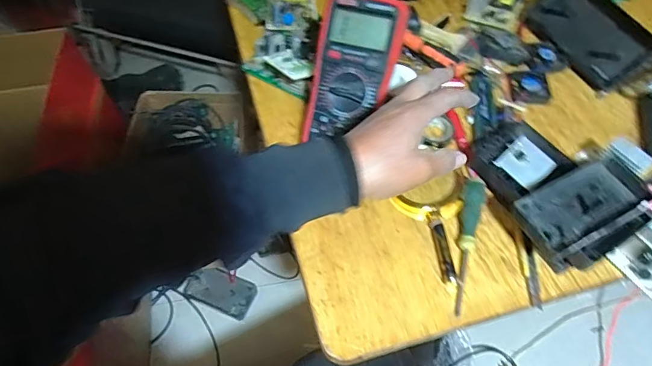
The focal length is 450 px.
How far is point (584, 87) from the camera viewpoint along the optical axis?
0.613 metres

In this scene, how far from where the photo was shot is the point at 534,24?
677mm

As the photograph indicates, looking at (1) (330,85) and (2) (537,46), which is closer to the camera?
(1) (330,85)

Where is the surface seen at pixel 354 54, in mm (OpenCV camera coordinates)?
(32, -142, 502)

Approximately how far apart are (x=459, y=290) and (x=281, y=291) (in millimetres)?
629

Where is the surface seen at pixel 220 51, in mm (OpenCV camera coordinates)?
(-263, -330, 1139)

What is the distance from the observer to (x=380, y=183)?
1.229ft

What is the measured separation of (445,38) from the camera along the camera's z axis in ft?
2.157

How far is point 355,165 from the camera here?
1.222 feet

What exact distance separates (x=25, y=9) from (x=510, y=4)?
51.38 inches

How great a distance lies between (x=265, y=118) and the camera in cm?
60.5

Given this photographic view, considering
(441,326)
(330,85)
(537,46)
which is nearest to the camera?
(441,326)

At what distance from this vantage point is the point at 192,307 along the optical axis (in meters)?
1.013

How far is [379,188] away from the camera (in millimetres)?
376

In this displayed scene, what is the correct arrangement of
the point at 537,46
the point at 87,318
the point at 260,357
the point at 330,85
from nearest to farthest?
the point at 87,318
the point at 330,85
the point at 537,46
the point at 260,357

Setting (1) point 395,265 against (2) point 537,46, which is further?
(2) point 537,46

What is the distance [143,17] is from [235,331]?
780mm

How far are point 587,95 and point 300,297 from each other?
27.16 inches

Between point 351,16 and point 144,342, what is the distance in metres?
0.793

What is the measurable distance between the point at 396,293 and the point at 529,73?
1.192 feet

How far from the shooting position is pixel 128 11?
110.7 centimetres

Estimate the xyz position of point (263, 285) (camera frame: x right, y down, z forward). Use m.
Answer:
(-0.144, 0.235, 1.042)

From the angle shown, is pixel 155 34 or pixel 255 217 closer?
pixel 255 217
